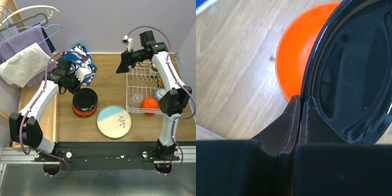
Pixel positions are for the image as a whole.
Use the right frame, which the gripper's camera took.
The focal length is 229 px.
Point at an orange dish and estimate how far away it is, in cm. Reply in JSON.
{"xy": [295, 59], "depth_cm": 29.4}
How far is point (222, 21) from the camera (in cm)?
30.2
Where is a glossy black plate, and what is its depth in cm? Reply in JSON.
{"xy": [365, 64], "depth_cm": 19.4}
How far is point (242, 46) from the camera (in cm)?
30.7
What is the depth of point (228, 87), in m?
0.318
